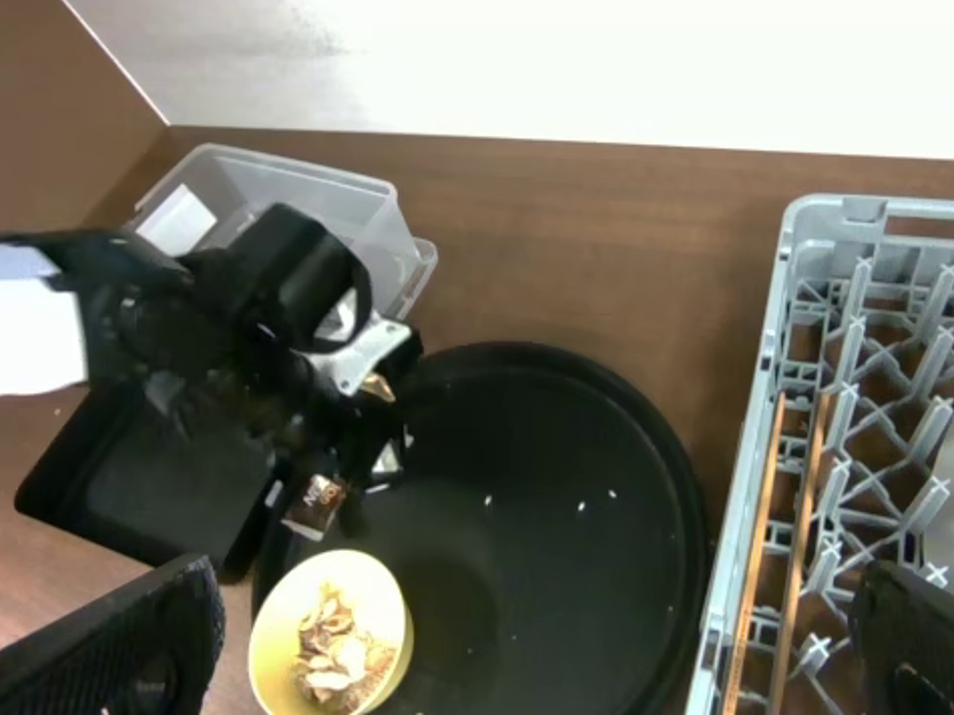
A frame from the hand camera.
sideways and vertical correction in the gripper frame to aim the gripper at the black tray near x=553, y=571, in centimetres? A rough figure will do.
Right by 2 cm, down by 28 cm.
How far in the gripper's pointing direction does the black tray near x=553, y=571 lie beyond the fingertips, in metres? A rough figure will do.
0.31 m.
